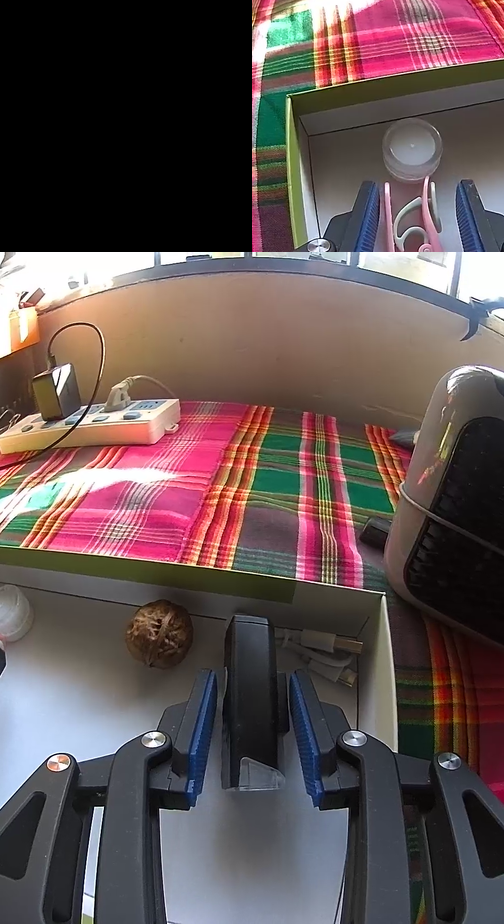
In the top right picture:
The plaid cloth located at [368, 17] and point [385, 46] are thirty-three millimetres apart.
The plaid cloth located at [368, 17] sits two hundred nine millimetres from the camera.
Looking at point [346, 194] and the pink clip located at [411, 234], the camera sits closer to the pink clip located at [411, 234].
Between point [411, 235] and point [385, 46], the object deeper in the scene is point [385, 46].
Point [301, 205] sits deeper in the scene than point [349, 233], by twenty-six millimetres.
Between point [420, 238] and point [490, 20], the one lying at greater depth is point [490, 20].
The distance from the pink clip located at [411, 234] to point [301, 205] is forty-six millimetres.
